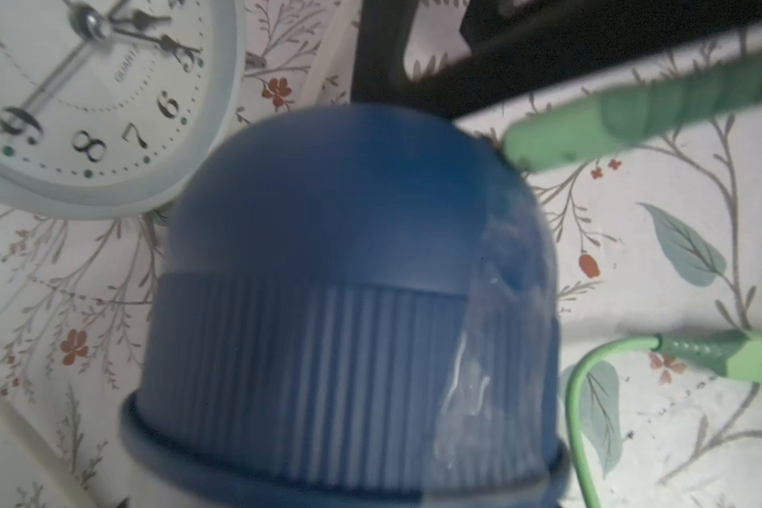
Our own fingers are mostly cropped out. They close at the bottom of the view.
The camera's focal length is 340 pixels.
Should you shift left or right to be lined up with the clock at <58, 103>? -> left
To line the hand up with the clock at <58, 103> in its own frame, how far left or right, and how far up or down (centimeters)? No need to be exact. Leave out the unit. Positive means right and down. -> (-7, -9)
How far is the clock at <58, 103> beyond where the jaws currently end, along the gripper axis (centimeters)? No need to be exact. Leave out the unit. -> 4
